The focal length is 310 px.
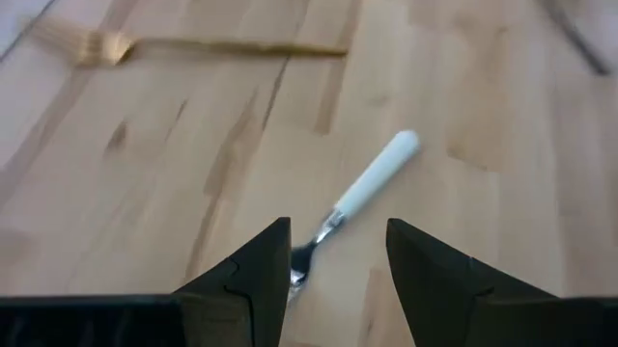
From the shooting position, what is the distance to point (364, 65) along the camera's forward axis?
0.251m

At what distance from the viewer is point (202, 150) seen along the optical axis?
200mm

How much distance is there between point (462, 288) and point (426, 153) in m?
0.179

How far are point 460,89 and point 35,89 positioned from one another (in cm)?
30.5

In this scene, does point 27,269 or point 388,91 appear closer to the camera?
point 27,269

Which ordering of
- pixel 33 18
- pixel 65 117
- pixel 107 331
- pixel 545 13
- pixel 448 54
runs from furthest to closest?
pixel 545 13, pixel 448 54, pixel 33 18, pixel 65 117, pixel 107 331

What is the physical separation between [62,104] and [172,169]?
0.082 m

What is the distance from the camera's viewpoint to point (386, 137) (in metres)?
0.228

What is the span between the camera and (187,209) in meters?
0.185

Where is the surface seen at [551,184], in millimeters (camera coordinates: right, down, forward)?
(185, 6, 238)

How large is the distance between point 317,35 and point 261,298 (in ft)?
0.776

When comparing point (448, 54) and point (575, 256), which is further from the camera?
point (448, 54)

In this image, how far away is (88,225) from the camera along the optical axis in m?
0.173

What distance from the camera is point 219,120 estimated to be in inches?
8.29

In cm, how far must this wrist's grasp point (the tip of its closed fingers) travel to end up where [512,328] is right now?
6.4

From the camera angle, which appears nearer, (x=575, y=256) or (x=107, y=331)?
(x=107, y=331)

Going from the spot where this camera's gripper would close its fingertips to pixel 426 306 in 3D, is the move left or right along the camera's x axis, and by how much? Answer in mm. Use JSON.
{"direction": "right", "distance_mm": 18}

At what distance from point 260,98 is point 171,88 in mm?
61

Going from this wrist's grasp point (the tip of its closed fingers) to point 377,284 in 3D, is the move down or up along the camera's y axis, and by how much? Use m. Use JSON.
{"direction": "down", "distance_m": 0.046}

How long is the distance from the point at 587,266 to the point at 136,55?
34.9 centimetres

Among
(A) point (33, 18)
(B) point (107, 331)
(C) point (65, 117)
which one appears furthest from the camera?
(A) point (33, 18)

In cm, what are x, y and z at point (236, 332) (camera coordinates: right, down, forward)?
(-1.2, 2.5, 5.0)

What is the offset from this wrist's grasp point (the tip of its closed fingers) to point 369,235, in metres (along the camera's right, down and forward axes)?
(0.026, 0.019, 0.089)

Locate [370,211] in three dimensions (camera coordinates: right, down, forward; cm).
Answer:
(3.8, 2.3, 20.5)

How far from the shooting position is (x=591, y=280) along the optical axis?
0.699 feet

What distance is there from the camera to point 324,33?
10.08 inches

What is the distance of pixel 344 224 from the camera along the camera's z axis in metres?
0.198
